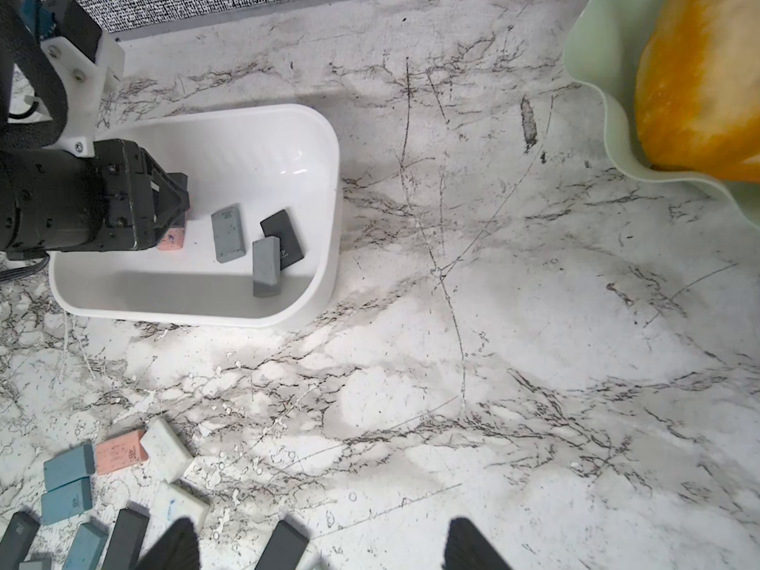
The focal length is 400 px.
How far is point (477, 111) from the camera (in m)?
0.34
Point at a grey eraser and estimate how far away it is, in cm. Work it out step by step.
Location: (228, 218)
Edges: (225, 208), (231, 259)
Size in pixels = √((231 − 225)² + (259 − 208)²) = 51 px
True size ≈ 4.8 cm
Depth = focal length × true size / size in pixels = 400 × 4.8 / 51 = 37.6 cm
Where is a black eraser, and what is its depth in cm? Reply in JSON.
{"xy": [284, 548], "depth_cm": 28.6}
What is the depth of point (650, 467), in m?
0.24
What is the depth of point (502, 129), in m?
0.33
